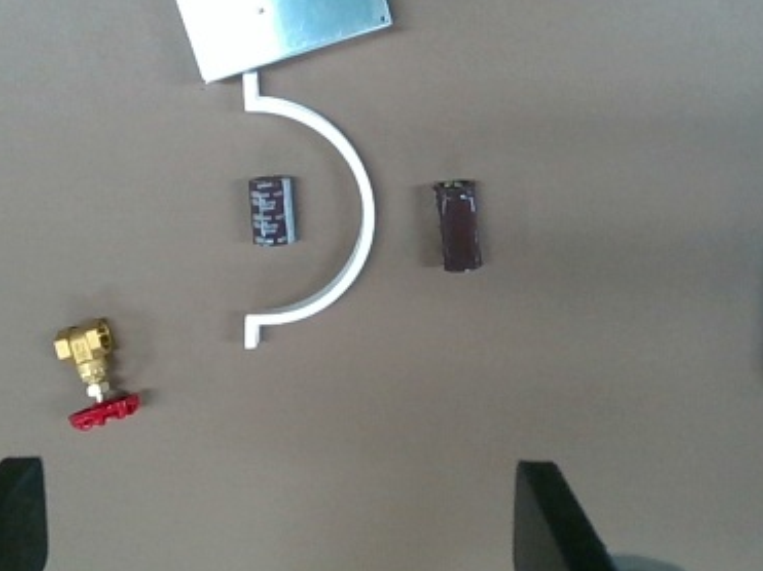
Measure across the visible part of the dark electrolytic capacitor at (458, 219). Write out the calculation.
Actual span ≈ 6.2 cm
Opposite edges: (453, 182), (465, 269)
Span in pixels = √((465 − 453)² + (269 − 182)²) = 88 px
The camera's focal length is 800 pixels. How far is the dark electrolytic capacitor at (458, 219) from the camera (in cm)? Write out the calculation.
Depth = focal length × actual span / span in pixels = 800 × 6.2 / 88 = 56.4 cm
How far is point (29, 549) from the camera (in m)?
0.145
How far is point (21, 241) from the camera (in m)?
0.587
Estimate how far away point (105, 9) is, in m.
0.555
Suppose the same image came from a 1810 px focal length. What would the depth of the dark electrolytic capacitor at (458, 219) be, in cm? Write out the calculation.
Depth = focal length × actual span / span in pixels = 1810 × 6.2 / 88 = 127.5 cm
